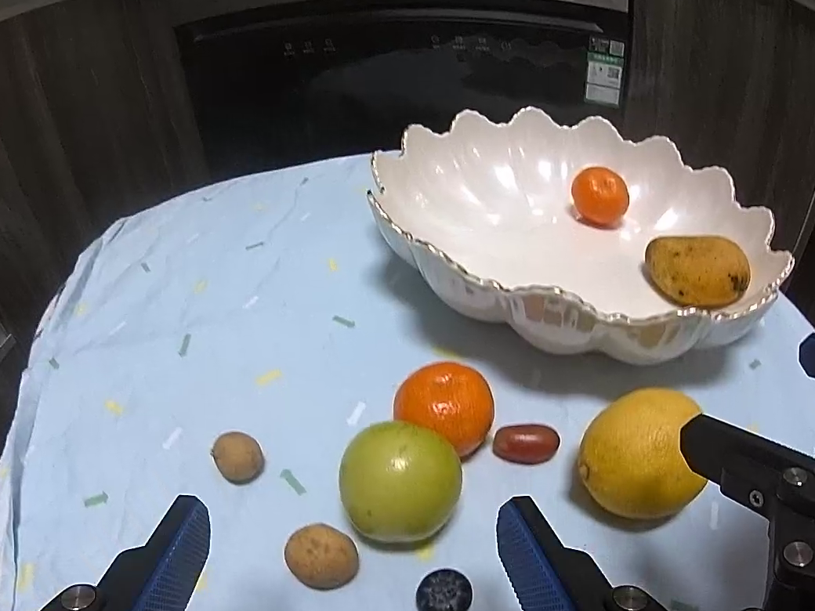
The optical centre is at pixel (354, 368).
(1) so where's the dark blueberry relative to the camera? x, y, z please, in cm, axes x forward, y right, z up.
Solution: [16.2, 3.3, -8.2]
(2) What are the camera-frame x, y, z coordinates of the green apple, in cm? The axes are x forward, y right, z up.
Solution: [16.9, 1.7, -3.4]
